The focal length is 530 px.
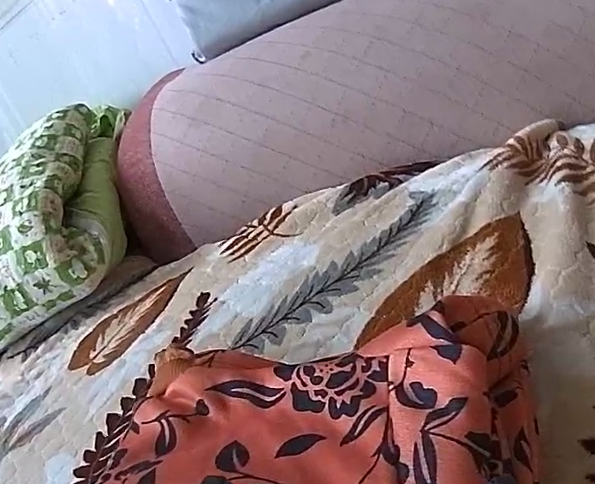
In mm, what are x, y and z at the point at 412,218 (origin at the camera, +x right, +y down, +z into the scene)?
(100, -22, 454)

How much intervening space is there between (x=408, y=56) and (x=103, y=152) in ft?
1.599

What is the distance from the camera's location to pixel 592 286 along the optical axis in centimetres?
28.1

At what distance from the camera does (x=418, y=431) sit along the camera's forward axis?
0.185 m

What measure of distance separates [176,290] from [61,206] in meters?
0.224

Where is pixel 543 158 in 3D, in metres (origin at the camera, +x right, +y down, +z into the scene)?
(0.225, -0.086, 0.450)

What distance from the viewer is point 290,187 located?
625mm

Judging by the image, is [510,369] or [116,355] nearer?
[510,369]

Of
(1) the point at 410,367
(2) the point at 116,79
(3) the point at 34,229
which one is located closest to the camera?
(1) the point at 410,367

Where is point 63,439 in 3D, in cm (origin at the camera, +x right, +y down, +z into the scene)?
(-21.6, 16.7, 41.8)

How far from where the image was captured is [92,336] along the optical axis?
56.5 cm

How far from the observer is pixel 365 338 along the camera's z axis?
34.6 centimetres

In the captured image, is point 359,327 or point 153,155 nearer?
point 359,327

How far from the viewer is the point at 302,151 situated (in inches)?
24.09

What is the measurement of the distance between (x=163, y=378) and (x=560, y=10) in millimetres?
554

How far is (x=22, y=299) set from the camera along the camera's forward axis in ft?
1.959

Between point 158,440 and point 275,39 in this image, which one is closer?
point 158,440

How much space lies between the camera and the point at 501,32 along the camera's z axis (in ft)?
1.744

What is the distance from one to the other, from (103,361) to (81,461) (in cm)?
14.4

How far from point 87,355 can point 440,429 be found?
1.514 feet

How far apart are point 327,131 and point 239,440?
42.1 cm

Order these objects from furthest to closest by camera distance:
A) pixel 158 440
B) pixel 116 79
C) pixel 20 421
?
pixel 116 79, pixel 20 421, pixel 158 440

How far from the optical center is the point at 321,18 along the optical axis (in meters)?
0.636
